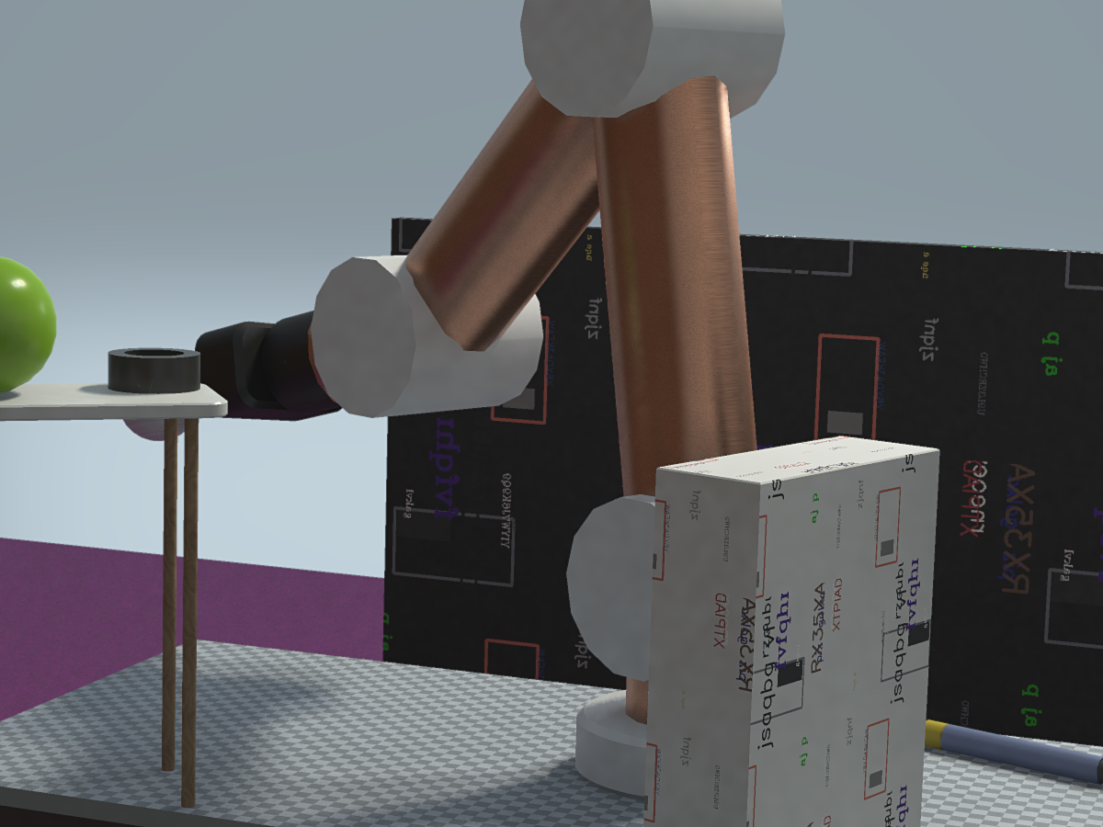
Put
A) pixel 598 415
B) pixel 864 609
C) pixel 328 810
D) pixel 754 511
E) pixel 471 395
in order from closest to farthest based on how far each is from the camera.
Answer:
1. pixel 754 511
2. pixel 864 609
3. pixel 328 810
4. pixel 471 395
5. pixel 598 415

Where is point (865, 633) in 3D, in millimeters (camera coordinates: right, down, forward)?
(152, 107, 1145)

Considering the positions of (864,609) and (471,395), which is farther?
(471,395)

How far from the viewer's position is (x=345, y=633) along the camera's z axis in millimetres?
5720

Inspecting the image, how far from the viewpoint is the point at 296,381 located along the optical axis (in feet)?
5.042

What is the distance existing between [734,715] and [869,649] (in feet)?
0.337

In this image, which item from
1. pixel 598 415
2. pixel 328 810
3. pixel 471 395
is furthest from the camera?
pixel 598 415

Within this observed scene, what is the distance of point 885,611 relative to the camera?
1158 millimetres

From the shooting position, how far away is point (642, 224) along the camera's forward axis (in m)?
1.278

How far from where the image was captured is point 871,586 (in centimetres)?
114.5

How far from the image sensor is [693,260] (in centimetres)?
127.7

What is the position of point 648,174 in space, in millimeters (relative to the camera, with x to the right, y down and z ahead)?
(52, -130, 1276)

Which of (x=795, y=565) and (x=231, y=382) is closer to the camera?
(x=795, y=565)

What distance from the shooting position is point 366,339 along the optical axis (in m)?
1.460

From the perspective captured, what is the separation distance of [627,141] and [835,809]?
379mm

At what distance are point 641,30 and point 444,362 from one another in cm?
29.0

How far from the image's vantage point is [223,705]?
57.11 inches

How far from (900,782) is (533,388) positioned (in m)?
0.753

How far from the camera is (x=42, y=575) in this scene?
628.5cm

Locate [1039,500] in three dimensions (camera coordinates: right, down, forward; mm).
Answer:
(364, 65, 1759)

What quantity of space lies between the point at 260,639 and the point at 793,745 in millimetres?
4619

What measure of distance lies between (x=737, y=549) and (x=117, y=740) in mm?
465
